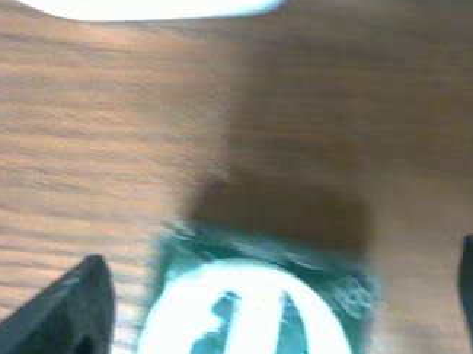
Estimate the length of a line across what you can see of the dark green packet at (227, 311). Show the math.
Real span ≈ 6.3 cm
Edge pixels: (152, 298), (367, 337)
Apparent span = √((367 − 152)² + (337 − 298)²) = 219 px
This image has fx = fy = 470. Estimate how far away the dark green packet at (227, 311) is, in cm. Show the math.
Distance = focal length × real span / apparent span = 470 × 6.3 / 219 = 13.5 cm
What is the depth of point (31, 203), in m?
0.16
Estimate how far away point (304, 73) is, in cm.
16.3
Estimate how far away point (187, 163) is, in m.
0.16
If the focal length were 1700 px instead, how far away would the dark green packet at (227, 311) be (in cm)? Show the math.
Distance = focal length × real span / apparent span = 1700 × 6.3 / 219 = 48.9 cm
